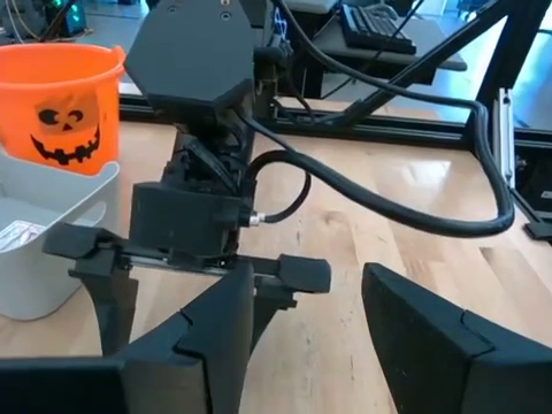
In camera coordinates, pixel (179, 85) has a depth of 0.177 metres.
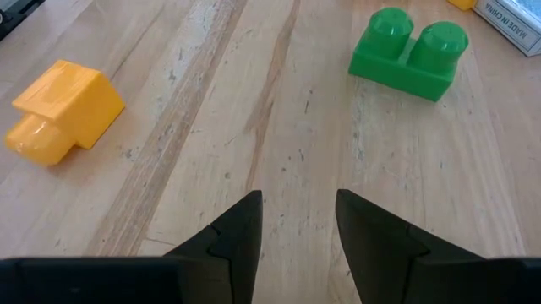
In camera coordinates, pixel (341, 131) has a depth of 0.171 metres.
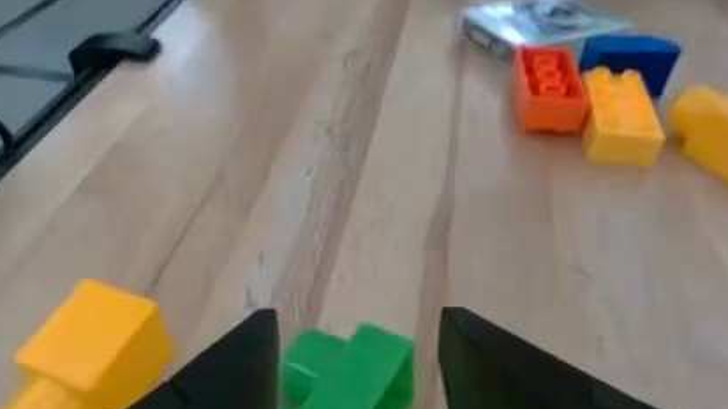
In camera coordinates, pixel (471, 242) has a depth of 0.264 metres.
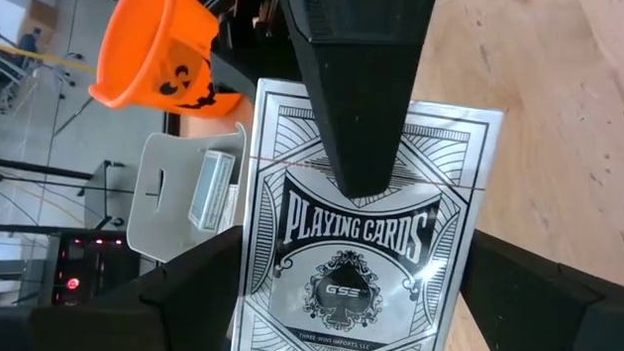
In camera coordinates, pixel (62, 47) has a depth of 4.619 metres.
